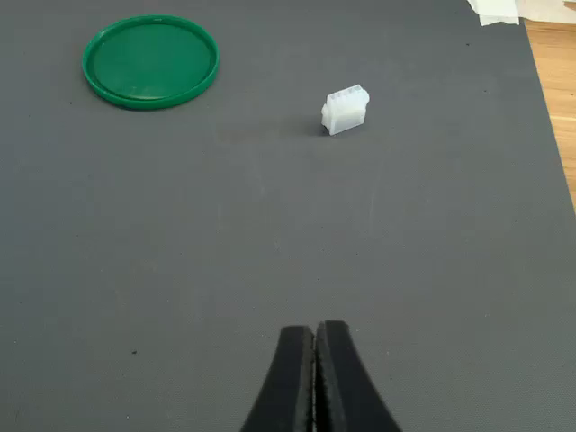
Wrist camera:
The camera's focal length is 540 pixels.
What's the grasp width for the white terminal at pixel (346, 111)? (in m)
0.031
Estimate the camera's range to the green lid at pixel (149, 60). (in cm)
36.6
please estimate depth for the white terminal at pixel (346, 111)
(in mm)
333
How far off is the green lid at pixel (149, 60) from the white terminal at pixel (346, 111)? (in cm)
13.8
